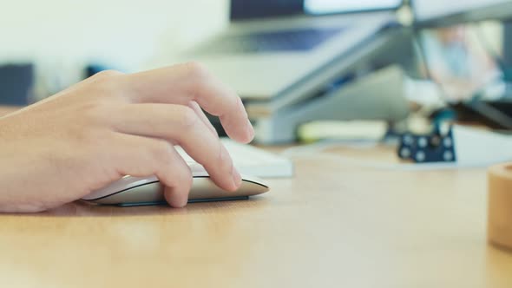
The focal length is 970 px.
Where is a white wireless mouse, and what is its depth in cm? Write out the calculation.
Location: (156, 197)
Endpoints: (82, 199), (267, 186)
Span in the image = sqrt((267 - 82)^2 + (199 - 186)^2) = 185 px
Actual span: about 10.9 cm
Depth = focal length * actual span / span in the image = 970 * 10.9 / 185 = 57.2 cm
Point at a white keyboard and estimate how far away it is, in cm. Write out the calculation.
Location: (252, 160)
Endpoints: (176, 147), (292, 168)
Span in the image = sqrt((292 - 176)^2 + (168 - 147)^2) = 118 px
Actual span: about 8.6 cm
Depth = focal length * actual span / span in the image = 970 * 8.6 / 118 = 70.7 cm
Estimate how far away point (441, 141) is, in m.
0.77
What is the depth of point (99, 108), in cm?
55.2
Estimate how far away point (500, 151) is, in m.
0.78
